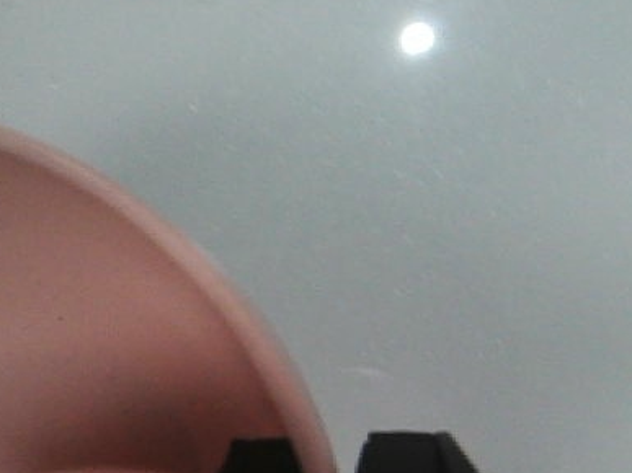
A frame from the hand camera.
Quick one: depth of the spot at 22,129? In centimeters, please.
I'd say 32.4 centimetres.

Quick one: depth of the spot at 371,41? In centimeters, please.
The depth is 30.1 centimetres.

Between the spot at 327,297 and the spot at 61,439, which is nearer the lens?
The spot at 61,439, I think.

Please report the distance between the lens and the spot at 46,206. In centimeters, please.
13.1 centimetres from the camera.

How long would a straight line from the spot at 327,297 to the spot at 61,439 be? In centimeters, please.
About 13.2 centimetres, straight-line.

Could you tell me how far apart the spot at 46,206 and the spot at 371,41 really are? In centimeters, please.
Around 19.4 centimetres, point to point.

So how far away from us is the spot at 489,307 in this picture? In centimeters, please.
The depth is 26.2 centimetres.

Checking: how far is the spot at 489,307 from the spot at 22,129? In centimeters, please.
It's about 19.5 centimetres.

